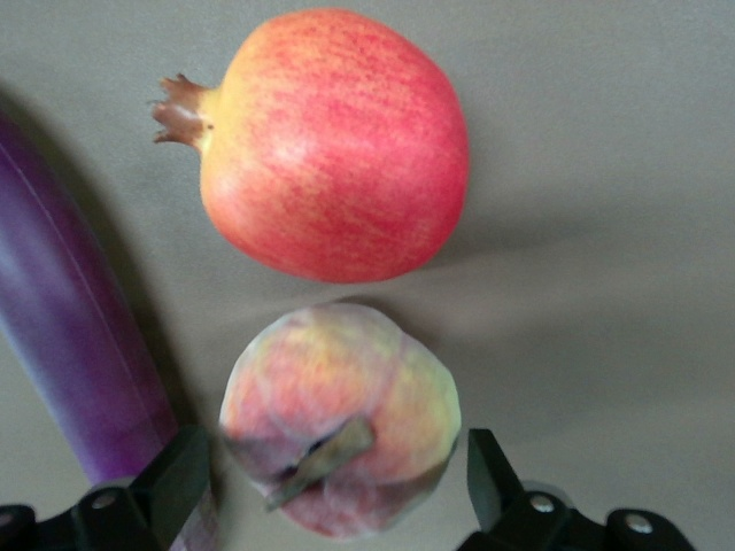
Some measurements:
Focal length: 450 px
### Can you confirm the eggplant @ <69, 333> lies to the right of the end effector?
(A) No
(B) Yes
A

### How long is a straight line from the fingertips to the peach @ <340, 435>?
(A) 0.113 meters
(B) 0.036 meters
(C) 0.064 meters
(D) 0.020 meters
B

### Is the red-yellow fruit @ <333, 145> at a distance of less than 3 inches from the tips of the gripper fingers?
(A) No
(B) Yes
A

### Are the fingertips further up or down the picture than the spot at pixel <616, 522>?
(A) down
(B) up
B

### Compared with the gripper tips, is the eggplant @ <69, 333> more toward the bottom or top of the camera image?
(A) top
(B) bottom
A

